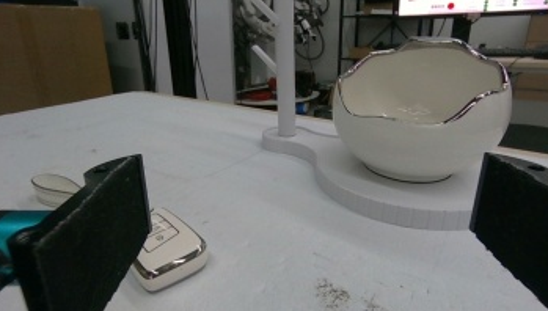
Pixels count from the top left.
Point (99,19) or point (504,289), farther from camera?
point (99,19)
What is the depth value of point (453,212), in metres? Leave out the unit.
0.23
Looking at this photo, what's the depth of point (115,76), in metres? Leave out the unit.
2.46
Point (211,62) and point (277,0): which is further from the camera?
point (211,62)
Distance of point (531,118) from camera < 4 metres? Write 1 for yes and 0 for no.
1
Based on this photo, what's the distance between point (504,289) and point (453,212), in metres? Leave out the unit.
0.06
